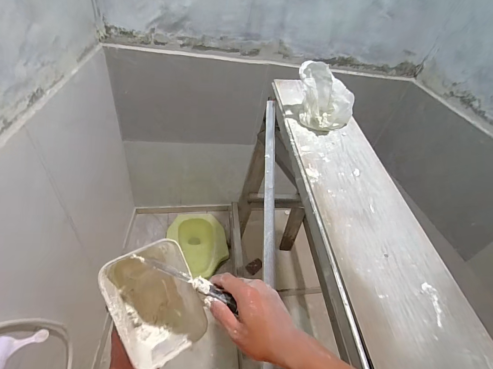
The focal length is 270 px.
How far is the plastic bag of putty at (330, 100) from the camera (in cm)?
70.8
